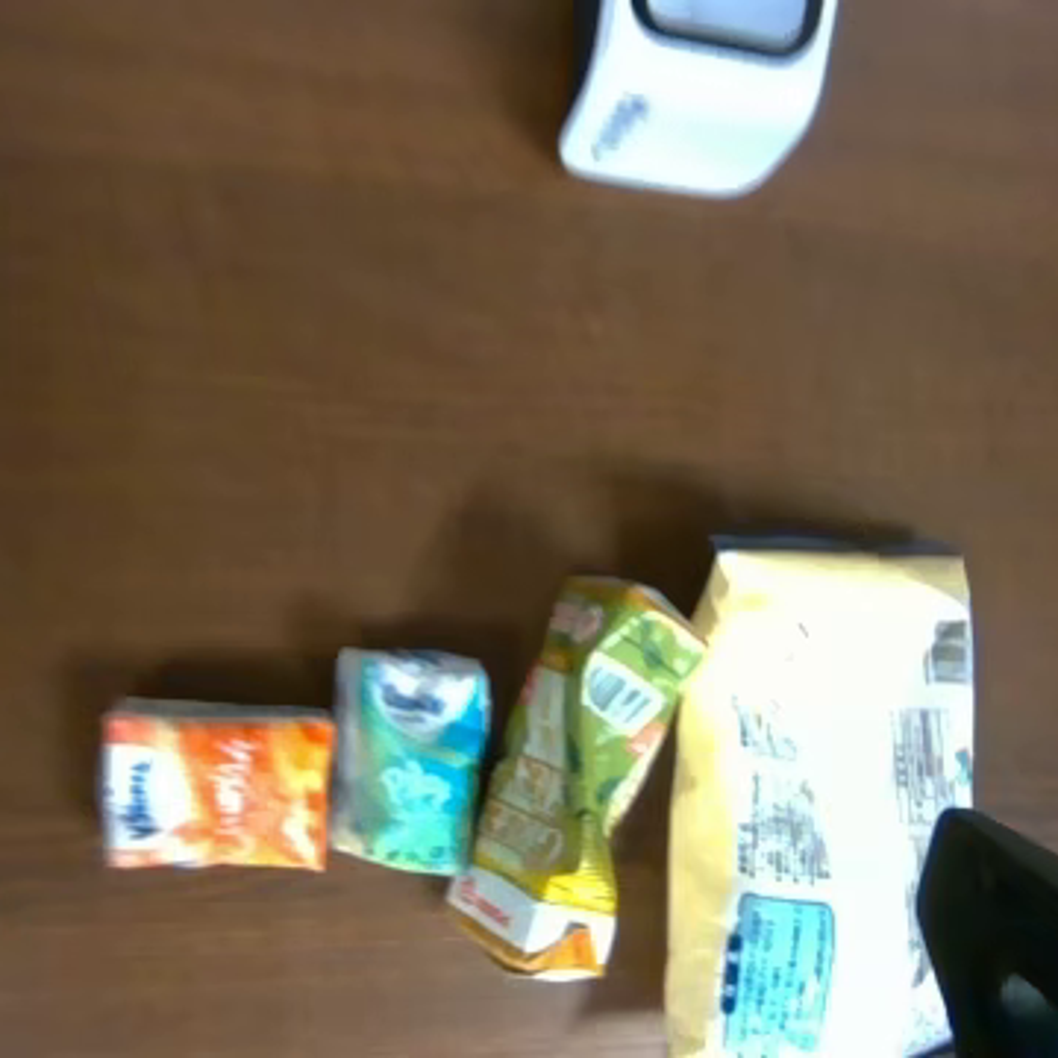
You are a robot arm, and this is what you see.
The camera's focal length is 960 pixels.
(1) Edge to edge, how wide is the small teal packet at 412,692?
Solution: around 4.9 centimetres
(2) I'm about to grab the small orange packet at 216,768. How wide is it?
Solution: around 7.2 centimetres
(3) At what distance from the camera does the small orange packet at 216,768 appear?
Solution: around 31.4 centimetres
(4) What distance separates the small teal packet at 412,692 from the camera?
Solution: around 33.2 centimetres
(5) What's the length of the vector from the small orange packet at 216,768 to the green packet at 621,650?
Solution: around 14.0 centimetres
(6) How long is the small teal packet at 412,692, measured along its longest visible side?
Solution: around 7.3 centimetres
